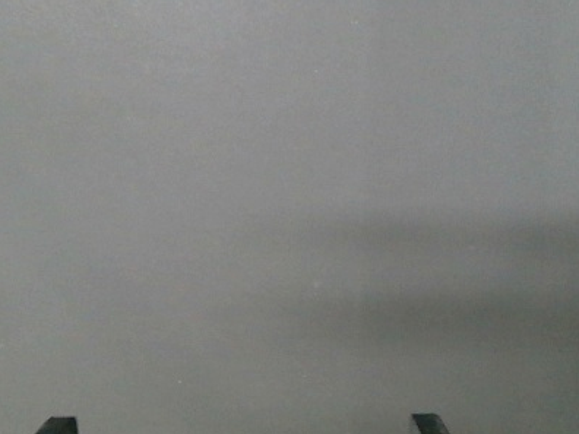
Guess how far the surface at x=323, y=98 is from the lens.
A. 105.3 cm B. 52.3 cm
B
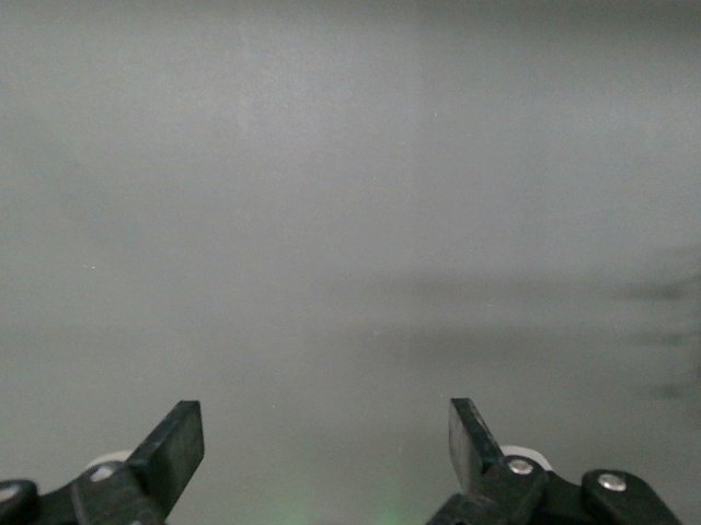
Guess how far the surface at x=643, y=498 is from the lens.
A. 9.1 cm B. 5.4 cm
A
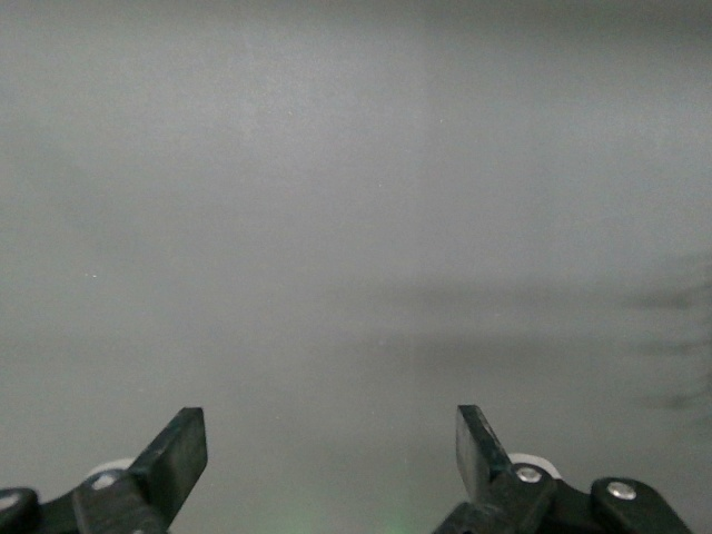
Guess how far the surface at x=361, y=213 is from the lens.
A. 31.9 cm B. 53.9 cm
B
